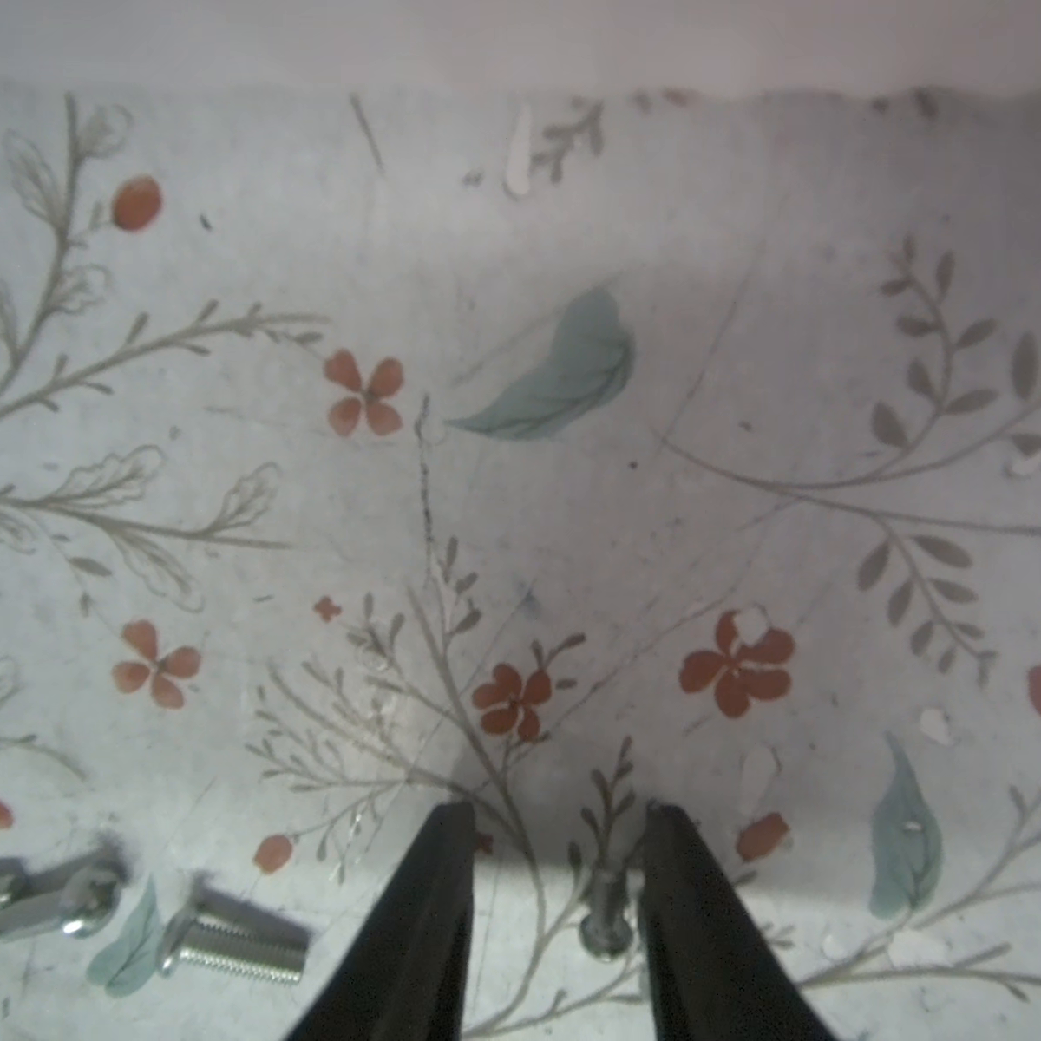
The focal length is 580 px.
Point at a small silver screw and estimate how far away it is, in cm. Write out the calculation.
Position in the image: (207, 945)
Edges: (163, 937), (305, 947)
Size in pixels = sqrt((305 - 163)^2 + (947 - 937)^2) = 142 px
Real size ≈ 2.4 cm
Depth = focal length * real size / size in pixels = 580 * 2.4 / 142 = 9.8 cm
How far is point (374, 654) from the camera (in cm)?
9.5
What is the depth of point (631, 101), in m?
0.078
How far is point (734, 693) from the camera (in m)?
0.094
